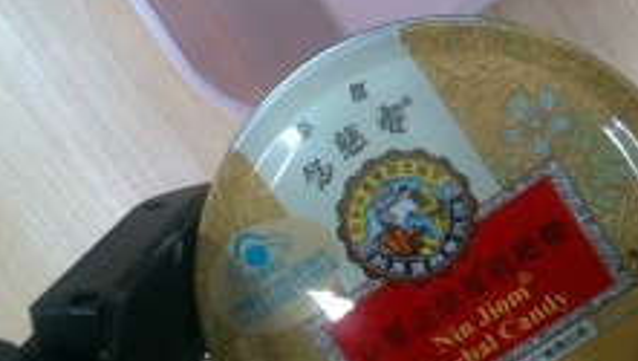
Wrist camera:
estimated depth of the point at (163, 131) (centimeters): 26.2
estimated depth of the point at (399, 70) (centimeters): 7.5
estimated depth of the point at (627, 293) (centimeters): 7.7
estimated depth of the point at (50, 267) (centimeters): 26.7
